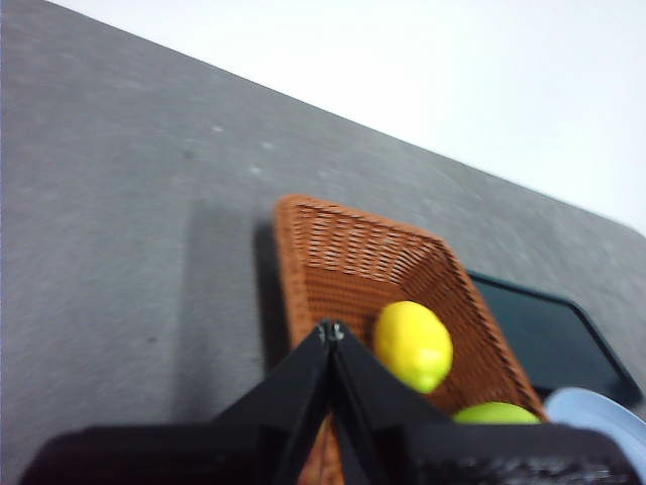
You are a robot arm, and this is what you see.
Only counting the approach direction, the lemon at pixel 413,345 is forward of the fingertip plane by 17 centimeters.
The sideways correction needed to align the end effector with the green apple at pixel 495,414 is 10 centimeters to the right.
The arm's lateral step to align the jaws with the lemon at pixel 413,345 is 6 centimeters to the right.
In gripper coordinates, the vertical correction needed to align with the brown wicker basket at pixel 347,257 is 9 centimeters down.
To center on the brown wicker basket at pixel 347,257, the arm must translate right.
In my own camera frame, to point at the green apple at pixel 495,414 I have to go down.
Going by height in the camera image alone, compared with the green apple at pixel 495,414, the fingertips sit higher.
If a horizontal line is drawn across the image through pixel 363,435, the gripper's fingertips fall above it.
